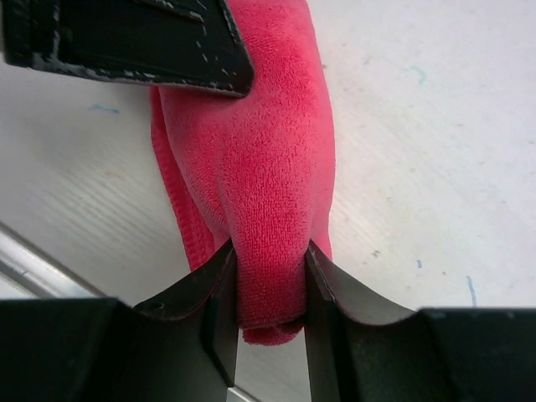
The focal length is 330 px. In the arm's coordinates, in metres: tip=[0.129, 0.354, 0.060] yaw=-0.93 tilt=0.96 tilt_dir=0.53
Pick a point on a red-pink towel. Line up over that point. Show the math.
Red-pink towel: pixel (246, 163)
Where the gripper would land: (271, 245)
Offset right in the image ≈ -0.013 m
Offset up in the image ≈ 0.031 m
Image right, in the arm's axes = (cos(yaw), sin(yaw)) = (cos(-0.93), sin(-0.93)) = (0.598, -0.802)
Image up, in the arm's axes = (-sin(yaw), cos(yaw)) = (0.802, 0.598)
Move = offset right · image right + offset up · image up = -0.013 · (0.598, -0.802) + 0.031 · (0.802, 0.598) = (0.017, 0.029) m
Goal = tip + move = (0.129, 0.354) + (0.017, 0.029) = (0.146, 0.383) m
Distance to move = √(0.017² + 0.029²) = 0.034 m
Lined up to begin with (within 0.02 m)? 0.034 ≥ 0.02, so no
